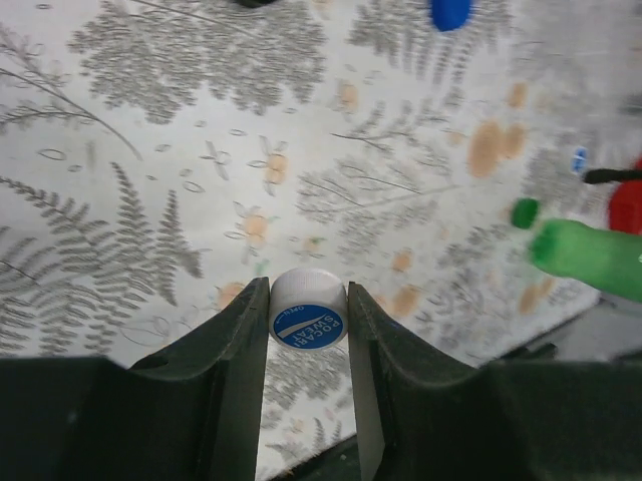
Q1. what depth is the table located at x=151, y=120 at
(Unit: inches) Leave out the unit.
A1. 6.9

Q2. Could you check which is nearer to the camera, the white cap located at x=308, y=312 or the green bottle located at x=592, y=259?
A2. white cap

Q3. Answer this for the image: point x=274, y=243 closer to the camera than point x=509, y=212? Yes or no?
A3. Yes.

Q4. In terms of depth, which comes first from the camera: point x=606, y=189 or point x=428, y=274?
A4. point x=428, y=274

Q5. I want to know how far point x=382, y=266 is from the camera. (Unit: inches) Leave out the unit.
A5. 11.5

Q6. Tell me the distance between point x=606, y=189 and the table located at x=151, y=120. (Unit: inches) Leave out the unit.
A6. 21.5

